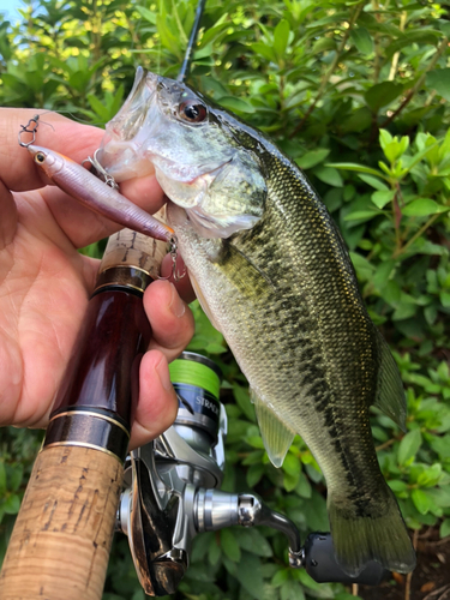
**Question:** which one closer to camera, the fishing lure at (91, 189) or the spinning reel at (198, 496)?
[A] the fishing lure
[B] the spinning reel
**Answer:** [A] the fishing lure

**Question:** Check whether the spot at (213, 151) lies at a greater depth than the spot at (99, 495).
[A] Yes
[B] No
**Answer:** [A] Yes

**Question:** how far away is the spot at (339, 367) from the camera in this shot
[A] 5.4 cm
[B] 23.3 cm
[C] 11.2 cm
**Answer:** [B] 23.3 cm

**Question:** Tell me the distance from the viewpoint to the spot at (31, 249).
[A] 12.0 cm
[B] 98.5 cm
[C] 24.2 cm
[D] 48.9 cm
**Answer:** [C] 24.2 cm

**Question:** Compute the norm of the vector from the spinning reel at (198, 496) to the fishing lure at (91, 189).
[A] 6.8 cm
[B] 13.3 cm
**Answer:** [B] 13.3 cm

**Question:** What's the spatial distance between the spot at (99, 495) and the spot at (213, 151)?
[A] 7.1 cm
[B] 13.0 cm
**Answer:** [B] 13.0 cm

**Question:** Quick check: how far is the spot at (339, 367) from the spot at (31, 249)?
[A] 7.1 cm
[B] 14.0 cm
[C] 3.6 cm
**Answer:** [B] 14.0 cm

